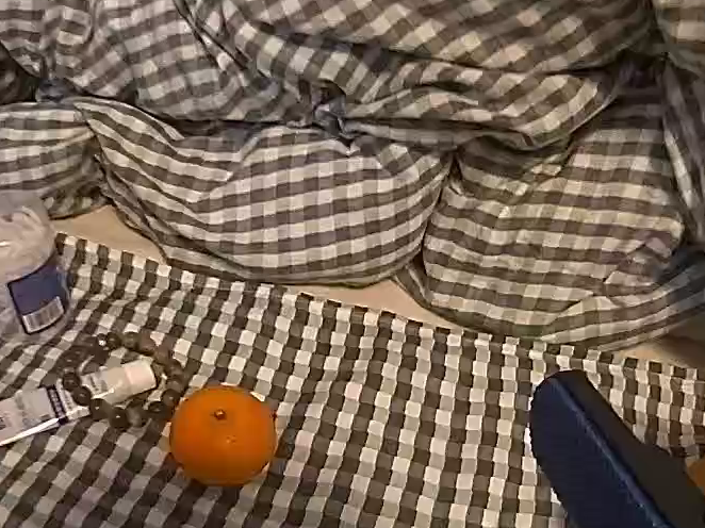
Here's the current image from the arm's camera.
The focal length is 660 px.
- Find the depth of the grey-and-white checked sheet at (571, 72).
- About 36.6 centimetres.
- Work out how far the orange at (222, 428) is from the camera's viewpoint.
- I'd estimate 31.7 centimetres.
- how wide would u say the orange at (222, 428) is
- My estimate is 5.4 centimetres.
